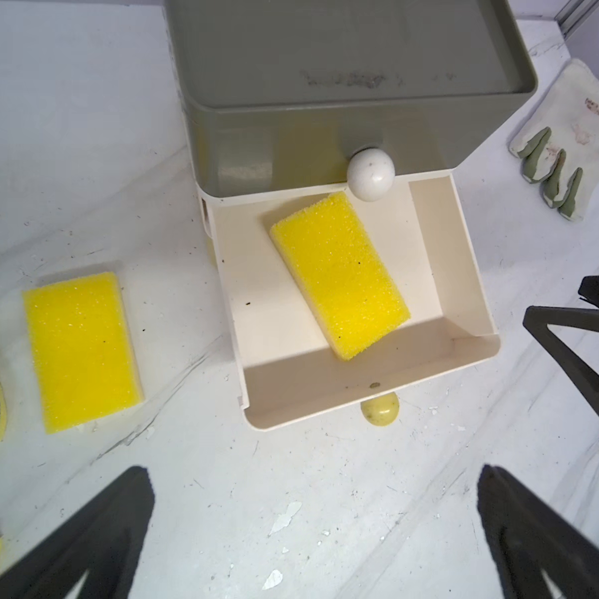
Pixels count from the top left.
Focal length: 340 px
**Question:** From this vantage point, how far off is the yellow sponge located at (322,240)? Use millimetres.
**Answer:** Close to 272 mm.

